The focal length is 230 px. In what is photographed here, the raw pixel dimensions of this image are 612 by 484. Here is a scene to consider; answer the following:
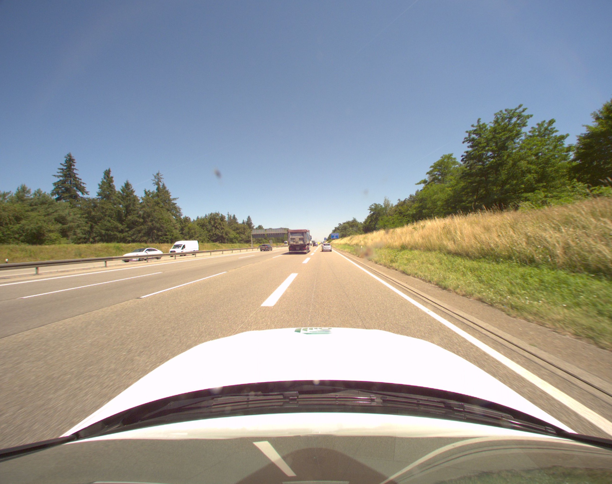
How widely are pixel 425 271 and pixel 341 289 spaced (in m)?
4.13

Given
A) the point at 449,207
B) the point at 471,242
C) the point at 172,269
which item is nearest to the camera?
the point at 471,242

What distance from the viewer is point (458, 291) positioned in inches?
250

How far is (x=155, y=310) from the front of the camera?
5.37 m

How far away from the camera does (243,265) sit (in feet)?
52.8

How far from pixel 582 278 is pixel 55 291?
48.2 ft

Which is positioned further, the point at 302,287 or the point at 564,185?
the point at 564,185

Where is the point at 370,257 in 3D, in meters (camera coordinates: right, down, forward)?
(4.86, 1.37, 18.40)

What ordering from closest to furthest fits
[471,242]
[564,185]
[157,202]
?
[471,242]
[564,185]
[157,202]

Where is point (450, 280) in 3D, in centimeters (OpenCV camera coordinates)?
(444, 125, 728)

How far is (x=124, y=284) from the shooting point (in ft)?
29.7

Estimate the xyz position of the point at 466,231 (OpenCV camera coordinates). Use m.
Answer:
(6.98, -0.39, 10.23)

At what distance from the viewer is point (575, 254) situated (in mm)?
5482

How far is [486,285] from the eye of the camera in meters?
6.22

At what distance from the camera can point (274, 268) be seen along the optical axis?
562 inches

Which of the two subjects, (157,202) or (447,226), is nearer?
(447,226)

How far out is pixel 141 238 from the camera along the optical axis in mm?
65554

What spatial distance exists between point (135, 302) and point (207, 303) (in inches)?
76.9

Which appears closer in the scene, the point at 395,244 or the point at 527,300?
the point at 527,300

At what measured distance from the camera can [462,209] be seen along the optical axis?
97.0 feet

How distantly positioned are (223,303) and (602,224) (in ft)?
30.5

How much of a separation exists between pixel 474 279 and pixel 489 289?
1047 mm

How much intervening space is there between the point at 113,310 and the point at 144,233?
256 feet
